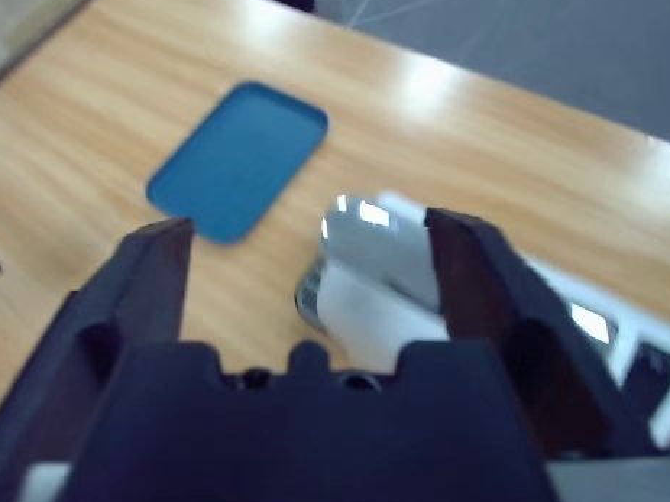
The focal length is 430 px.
[request] What distance separates the teal tray near 238,162 from the coffee machine near 388,285?
[reply] About 38.6 centimetres, straight-line.
[request] Say the depth of the spot at 207,68.
[reply] About 65.7 centimetres.
[request] Please tell me the depth of the spot at 262,101 as seen from the camera.
[reply] The spot at 262,101 sits about 61.5 centimetres away.
[request] What is the distance between the camera and the teal tray near 238,162?
[reply] Estimated at 57.5 centimetres.
[request] Next: the spot at 433,159 or the coffee machine near 388,285, which is closer to the camera?
[reply] Closer: the coffee machine near 388,285
[request] Does the gap between the lens and the spot at 238,39 exceed 40 centimetres?
[reply] Yes
